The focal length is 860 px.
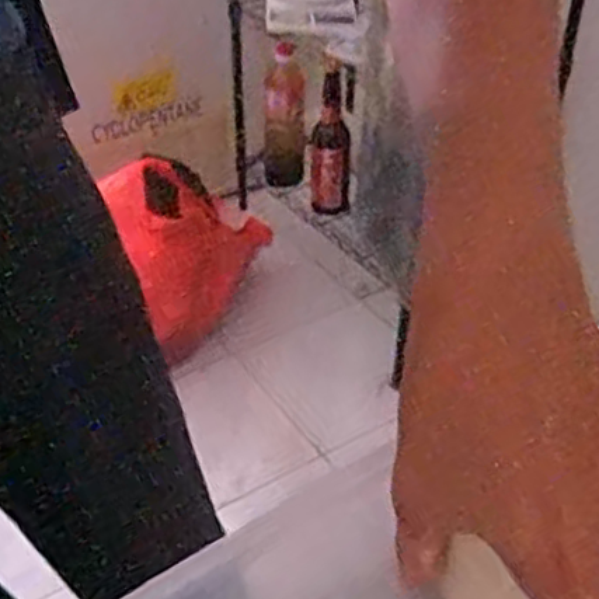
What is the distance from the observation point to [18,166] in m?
0.55

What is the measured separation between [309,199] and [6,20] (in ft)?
3.54

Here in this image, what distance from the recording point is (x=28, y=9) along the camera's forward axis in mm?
549

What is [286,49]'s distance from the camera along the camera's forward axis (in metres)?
1.48

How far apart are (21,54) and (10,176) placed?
0.08 metres

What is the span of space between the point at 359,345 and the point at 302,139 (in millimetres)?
384

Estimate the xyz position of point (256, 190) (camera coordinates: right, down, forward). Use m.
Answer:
(-0.084, -0.209, 1.655)

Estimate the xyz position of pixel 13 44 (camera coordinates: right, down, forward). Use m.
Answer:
(-0.177, -0.158, 0.532)

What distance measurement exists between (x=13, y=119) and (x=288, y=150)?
1057 millimetres

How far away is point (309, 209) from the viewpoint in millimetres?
1597

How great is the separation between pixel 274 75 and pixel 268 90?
0.03 meters

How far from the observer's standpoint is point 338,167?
152.3cm

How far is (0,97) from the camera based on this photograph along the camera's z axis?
0.54 m

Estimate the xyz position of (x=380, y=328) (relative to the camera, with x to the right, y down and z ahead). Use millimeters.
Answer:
(146, 54, 1558)

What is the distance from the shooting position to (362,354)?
5.071ft

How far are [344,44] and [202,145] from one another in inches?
18.91

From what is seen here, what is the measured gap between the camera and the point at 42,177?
1.854 feet

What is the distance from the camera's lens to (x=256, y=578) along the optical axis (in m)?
0.34
